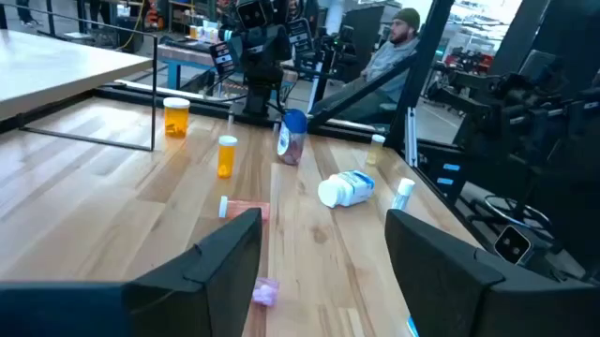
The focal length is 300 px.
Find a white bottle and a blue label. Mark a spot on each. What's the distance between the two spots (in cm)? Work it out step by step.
White bottle: at (347, 188), depth ≈ 45.6 cm
Blue label: at (448, 167), depth ≈ 83.5 cm
Gap across the image ≈ 33.9 cm
Depth gap = 83.5 − 45.6 = 37.9 cm
Total distance = √(gap across the image² + depth gap²) = √(33.9² + 37.9²) = 50.8 cm
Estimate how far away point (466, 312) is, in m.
0.064
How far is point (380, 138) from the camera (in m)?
0.680
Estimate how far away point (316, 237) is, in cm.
39.0
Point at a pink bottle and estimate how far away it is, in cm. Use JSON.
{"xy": [232, 207], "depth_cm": 40.6}
